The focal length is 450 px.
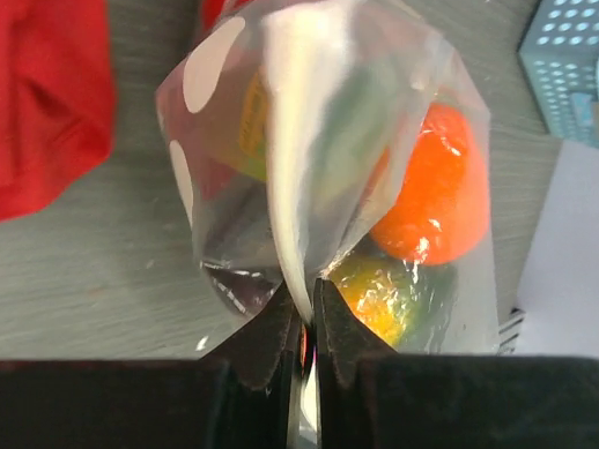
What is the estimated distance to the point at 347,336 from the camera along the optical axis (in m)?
0.094

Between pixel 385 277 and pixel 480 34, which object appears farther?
pixel 480 34

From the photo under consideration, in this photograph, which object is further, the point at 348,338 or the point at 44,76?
the point at 44,76

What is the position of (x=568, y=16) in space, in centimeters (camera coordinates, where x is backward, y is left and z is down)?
(-43.7, -26.5, -20.5)

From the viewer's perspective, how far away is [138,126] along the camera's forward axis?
0.724 feet

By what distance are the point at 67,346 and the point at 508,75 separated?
0.467m

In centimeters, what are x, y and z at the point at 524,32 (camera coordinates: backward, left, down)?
(-46.6, -23.5, -20.0)

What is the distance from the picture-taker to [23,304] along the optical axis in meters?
0.208

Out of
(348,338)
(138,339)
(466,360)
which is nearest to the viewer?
(466,360)

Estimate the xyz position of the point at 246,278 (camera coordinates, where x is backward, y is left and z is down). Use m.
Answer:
(-0.155, 0.018, 0.019)

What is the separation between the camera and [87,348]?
0.770 ft

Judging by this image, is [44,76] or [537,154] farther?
[537,154]

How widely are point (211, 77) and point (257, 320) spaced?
0.085m

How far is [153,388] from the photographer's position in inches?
1.33

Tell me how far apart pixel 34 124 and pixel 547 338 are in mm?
814

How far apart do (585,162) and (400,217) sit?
63.2 centimetres

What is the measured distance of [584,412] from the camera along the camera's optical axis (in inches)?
1.23

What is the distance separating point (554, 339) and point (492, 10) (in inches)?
22.56

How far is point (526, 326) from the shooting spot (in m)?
0.779

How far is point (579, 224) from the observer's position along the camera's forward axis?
2.299ft

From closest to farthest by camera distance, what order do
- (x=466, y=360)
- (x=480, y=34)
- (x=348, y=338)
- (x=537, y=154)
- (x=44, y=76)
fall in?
(x=466, y=360) → (x=348, y=338) → (x=44, y=76) → (x=480, y=34) → (x=537, y=154)

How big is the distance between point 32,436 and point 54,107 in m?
0.180

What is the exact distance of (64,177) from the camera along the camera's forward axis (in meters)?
0.197
